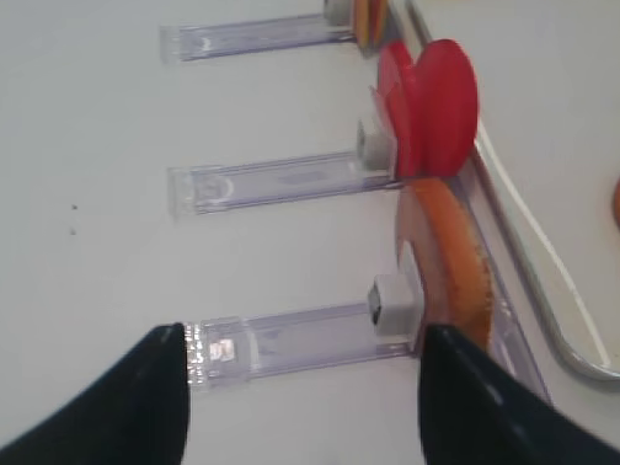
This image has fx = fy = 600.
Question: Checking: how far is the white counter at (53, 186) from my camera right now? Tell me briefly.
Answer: 403 millimetres or so.

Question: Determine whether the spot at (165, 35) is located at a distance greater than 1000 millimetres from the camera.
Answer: no

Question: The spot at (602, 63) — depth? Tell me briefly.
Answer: That's 455 millimetres.

